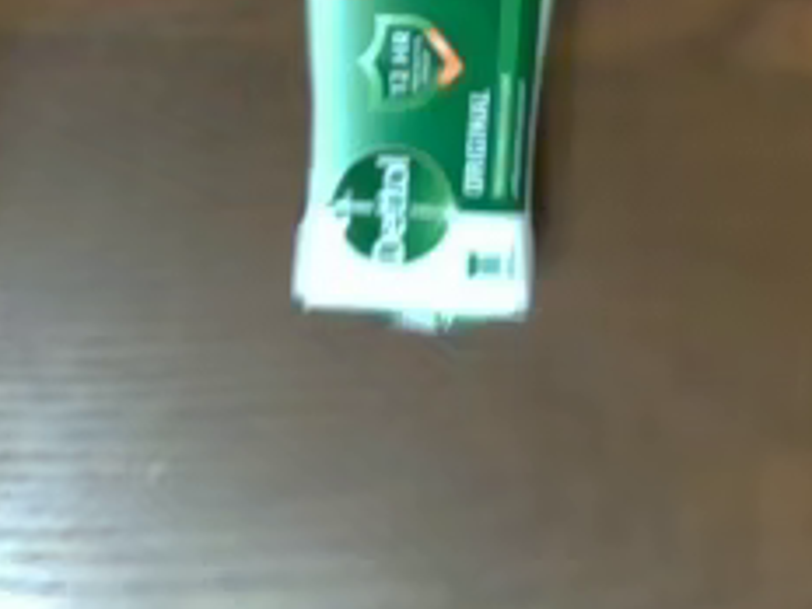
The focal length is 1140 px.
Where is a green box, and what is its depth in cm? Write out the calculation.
Position in the image: (432, 1)
Edges: (314, 124), (534, 132)
Size in pixels = √((534 - 314)² + (132 - 124)²) = 220 px
Real size ≈ 5.0 cm
Distance from the camera = focal length · real size / size in pixels = 1140 · 5.0 / 220 = 25.9 cm
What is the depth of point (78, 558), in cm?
30.4
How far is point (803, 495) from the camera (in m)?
0.306
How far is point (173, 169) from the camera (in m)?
0.285
